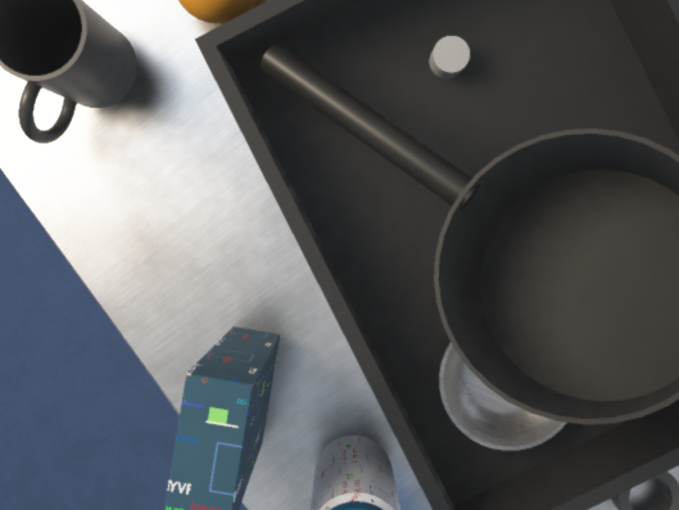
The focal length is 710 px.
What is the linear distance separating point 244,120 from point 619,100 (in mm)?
286

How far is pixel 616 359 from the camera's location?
0.486m

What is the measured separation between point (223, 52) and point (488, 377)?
0.281 meters

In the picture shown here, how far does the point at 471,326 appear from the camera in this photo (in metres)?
0.487

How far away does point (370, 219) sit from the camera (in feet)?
1.804

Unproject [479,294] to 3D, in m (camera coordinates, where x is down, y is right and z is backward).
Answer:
(0.029, 0.102, -0.527)

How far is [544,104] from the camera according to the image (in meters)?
0.545

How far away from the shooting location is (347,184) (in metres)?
0.549

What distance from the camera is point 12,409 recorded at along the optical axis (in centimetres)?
148.3

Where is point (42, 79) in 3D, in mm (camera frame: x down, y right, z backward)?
(-110, -185, -439)

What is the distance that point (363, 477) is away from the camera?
46.7 centimetres

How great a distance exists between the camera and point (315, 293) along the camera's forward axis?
1.824 ft

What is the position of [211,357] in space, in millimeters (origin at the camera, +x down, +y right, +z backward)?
(62, -78, -435)

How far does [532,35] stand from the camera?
1.780 ft
